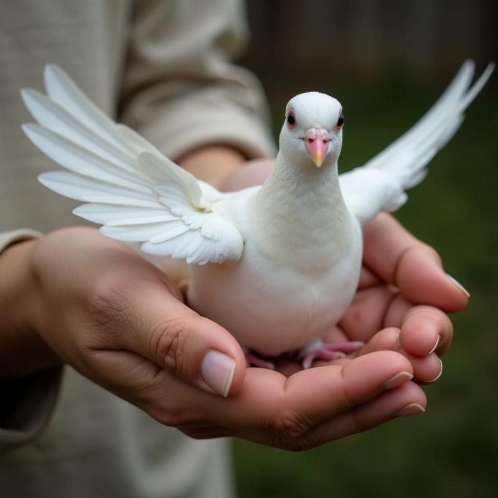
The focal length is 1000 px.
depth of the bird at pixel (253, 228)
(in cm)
42.4 centimetres.
